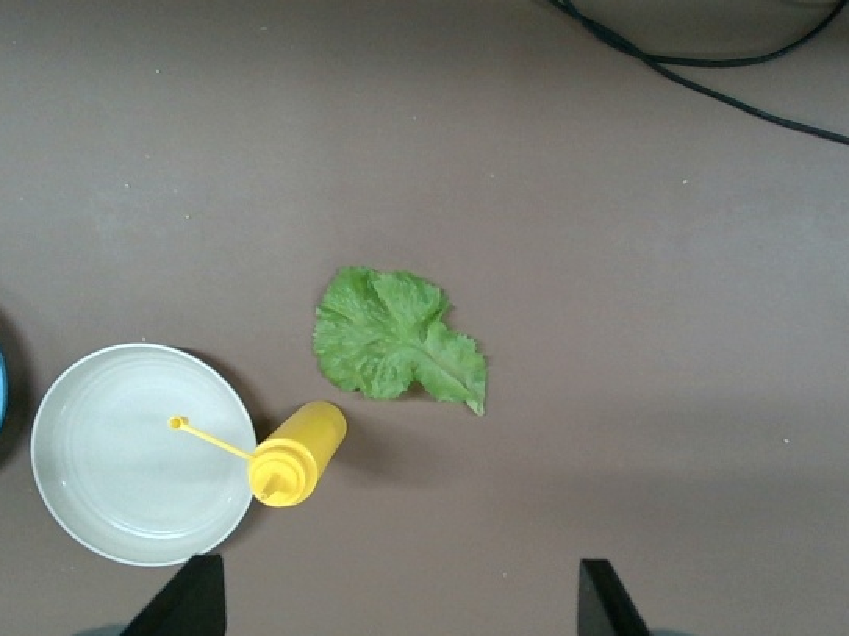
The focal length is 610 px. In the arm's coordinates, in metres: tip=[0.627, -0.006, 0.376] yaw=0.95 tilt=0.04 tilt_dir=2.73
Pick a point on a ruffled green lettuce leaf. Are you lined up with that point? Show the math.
Ruffled green lettuce leaf: at (394, 338)
Spot straight below the gripper: (433, 390)
Error right in the image ≈ -0.033 m
Error up in the image ≈ 0.046 m
Image right, in the arm's axes = (cos(yaw), sin(yaw)) = (cos(0.95), sin(0.95)) = (0.582, 0.813)
Image up, in the arm's axes = (-sin(yaw), cos(yaw)) = (-0.813, 0.582)
Move = error right * image right + error up * image up = -0.033 * (0.582, 0.813) + 0.046 * (-0.813, 0.582) = (-0.057, 0.000) m
New position = tip + move = (0.627, -0.006) + (-0.057, 0.000) = (0.570, -0.006) m
Length of the move = sqrt((-0.057)^2 + 0.000^2) = 0.057 m
Lined up (within 0.02 m)? 0.057 >= 0.02, so no
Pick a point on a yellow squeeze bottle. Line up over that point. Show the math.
Yellow squeeze bottle: at (299, 457)
Spot straight below the gripper: (433, 390)
Error right in the image ≈ -0.088 m
Error up in the image ≈ -0.026 m
Image right, in the arm's axes = (cos(yaw), sin(yaw)) = (cos(0.95), sin(0.95)) = (0.582, 0.813)
Image up, in the arm's axes = (-sin(yaw), cos(yaw)) = (-0.813, 0.582)
Move = error right * image right + error up * image up = -0.088 * (0.582, 0.813) + (-0.026) * (-0.813, 0.582) = (-0.030, -0.087) m
New position = tip + move = (0.627, -0.006) + (-0.030, -0.087) = (0.597, -0.093) m
Length of the move = sqrt((-0.030)^2 + (-0.087)^2) = 0.092 m
Lined up to begin with (within 0.02 m)? 0.092 >= 0.02, so no
